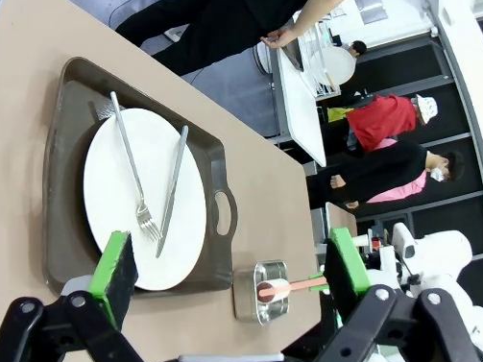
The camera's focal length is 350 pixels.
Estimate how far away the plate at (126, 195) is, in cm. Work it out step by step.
Actual size: about 25.2 cm
Edges: (124, 109), (164, 288)
Apparent size = sqrt((164 - 124)^2 + (288 - 109)^2) = 183 px
Distance = focal length * actual size / apparent size = 350 * 25.2 / 183 = 48.2 cm
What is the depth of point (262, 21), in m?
1.146
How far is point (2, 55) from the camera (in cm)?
32.7
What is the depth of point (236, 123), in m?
0.843
